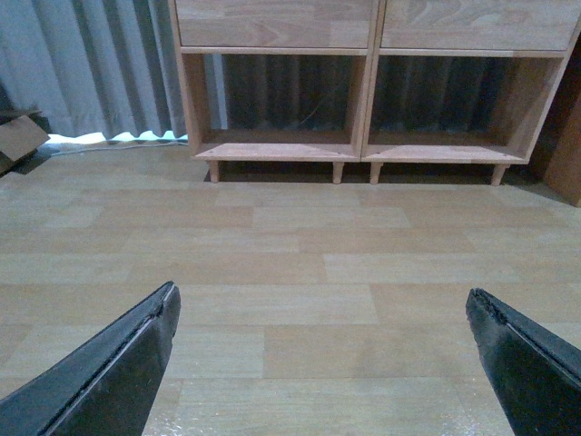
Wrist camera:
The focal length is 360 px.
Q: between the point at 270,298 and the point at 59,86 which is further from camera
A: the point at 59,86
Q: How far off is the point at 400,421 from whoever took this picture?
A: approximately 0.60 meters
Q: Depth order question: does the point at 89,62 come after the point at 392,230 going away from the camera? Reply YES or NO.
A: YES
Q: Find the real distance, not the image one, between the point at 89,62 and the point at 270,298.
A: approximately 1.19 meters
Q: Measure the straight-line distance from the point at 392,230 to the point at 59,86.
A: approximately 1.38 meters
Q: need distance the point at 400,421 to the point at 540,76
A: approximately 1.19 meters
